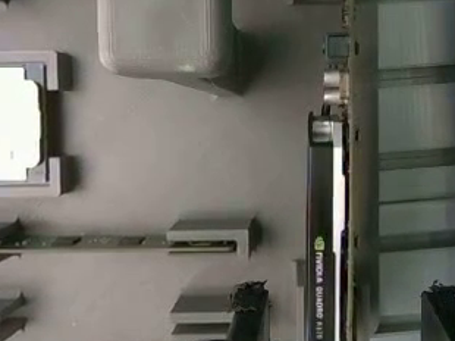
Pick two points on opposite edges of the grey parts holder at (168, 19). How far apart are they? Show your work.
Physical span: about 3.0 cm
Opposite edges: (97, 19), (231, 19)
Span in pixels = 231 - 97 = 134 px
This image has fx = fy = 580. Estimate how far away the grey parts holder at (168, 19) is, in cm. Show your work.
Depth = focal length * physical span / span in pixels = 580 * 3.0 / 134 = 13.0 cm
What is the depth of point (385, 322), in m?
0.282
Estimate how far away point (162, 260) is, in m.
0.271
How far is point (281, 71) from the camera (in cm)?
27.0
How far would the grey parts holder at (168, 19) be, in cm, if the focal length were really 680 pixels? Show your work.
Depth = focal length * physical span / span in pixels = 680 * 3.0 / 134 = 15.2 cm
